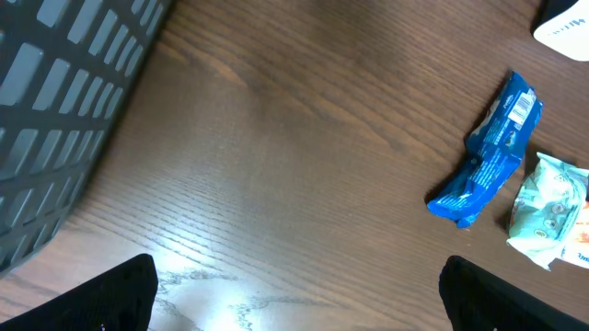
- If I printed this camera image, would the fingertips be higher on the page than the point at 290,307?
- yes
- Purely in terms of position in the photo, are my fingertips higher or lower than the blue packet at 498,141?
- lower
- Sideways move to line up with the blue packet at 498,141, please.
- right: 20.4 cm
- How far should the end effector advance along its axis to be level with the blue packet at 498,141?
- roughly 20.9 cm
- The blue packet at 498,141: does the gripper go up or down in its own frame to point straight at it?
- down
